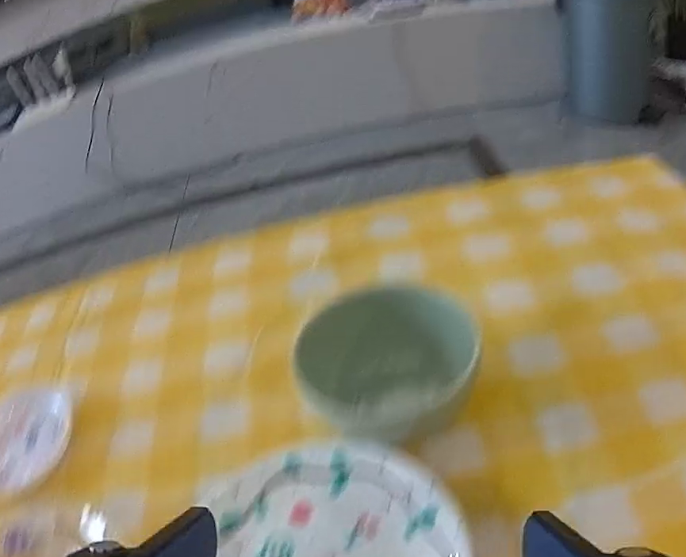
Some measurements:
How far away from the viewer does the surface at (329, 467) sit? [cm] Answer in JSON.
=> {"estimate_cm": 29.2}
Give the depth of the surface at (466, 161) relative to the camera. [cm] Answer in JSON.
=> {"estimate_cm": 137.8}
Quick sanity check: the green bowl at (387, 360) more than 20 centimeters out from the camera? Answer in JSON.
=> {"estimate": true}
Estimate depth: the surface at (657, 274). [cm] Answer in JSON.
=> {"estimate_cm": 37.1}
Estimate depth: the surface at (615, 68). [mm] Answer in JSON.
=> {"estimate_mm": 1339}
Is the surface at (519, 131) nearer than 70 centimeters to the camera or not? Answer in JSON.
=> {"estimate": false}
